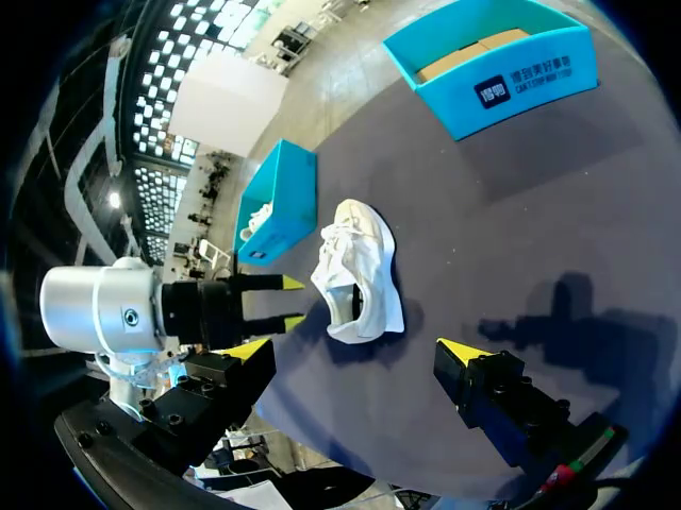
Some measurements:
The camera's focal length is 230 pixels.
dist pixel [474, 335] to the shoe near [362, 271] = 19.5 centimeters
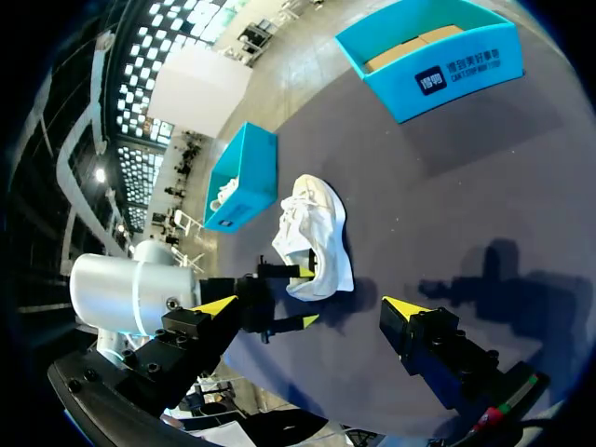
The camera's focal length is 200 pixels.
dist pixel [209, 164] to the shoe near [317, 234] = 597.4 centimeters
